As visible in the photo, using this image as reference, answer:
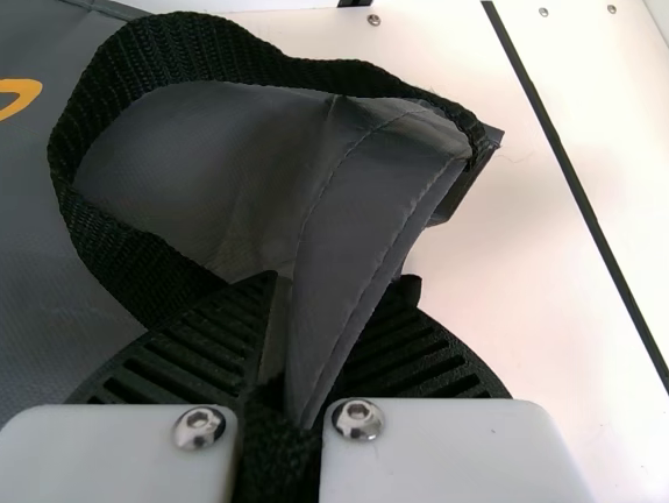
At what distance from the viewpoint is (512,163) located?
46.2 cm

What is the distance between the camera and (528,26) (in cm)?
53.4

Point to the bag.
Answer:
[361, 229]

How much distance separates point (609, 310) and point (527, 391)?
133mm

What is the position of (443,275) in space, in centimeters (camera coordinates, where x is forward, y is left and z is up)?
(40.0, -9.6, -2.1)

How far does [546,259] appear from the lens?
17.31 inches

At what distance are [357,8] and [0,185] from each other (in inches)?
14.06

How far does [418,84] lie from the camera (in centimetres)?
45.3

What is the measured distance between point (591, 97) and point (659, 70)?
15.4 cm

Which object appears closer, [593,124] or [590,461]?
[590,461]

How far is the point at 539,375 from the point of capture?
398 mm

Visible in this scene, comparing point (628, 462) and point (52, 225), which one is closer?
point (52, 225)

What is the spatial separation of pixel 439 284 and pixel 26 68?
0.35 metres

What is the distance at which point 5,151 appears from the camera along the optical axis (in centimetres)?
27.9

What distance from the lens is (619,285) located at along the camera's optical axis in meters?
0.46

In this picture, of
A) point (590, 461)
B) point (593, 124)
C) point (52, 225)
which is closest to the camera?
point (52, 225)

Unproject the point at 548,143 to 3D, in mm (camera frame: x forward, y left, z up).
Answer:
(488, -233, 117)

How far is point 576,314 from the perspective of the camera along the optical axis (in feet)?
1.41
